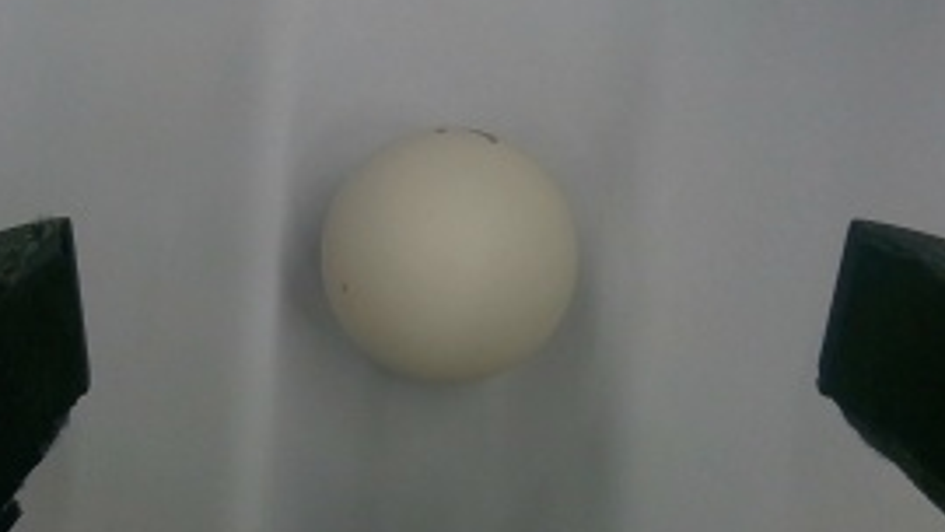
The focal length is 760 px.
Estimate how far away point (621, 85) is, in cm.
14.3
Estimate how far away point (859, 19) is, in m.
0.140
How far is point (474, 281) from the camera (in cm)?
10.6
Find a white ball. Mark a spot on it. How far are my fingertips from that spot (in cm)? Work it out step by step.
Where the fingertips would meet: at (449, 246), depth: about 11.4 cm
White ball: at (449, 232), depth: about 10.6 cm
Forward = object depth - fingertip depth = 10.6 - 11.4 = -0.8 cm
Right of the fingertips: about -0.1 cm
Down from the fingertips: about -0.2 cm
Total distance = sqrt(forward^2 + right^2 + down^2) = sqrt((-0.8)^2 + (-0.1)^2 + (-0.2)^2) = 0.8 cm
